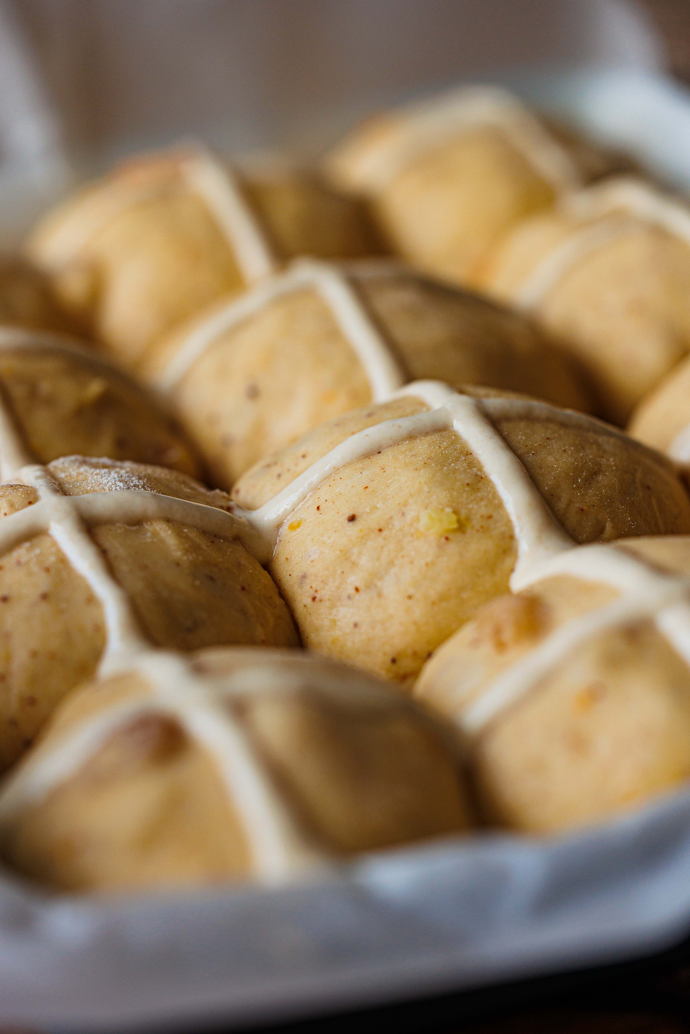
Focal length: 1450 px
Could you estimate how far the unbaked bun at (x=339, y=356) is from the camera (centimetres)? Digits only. 24.5
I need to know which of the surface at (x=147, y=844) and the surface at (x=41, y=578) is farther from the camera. surface at (x=41, y=578)
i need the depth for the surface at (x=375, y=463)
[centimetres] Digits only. 21.3
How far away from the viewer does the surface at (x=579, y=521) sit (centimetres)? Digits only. 20.9
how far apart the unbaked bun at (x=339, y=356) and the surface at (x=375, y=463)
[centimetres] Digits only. 3.8
